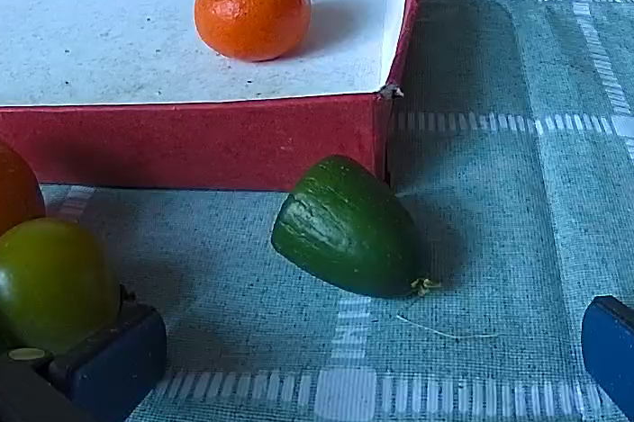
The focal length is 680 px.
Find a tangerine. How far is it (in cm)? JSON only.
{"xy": [254, 4], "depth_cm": 23.6}
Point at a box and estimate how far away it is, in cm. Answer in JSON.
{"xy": [49, 32], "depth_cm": 27.9}
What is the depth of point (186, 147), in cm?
18.3
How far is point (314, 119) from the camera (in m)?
0.18
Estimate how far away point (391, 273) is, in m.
0.16
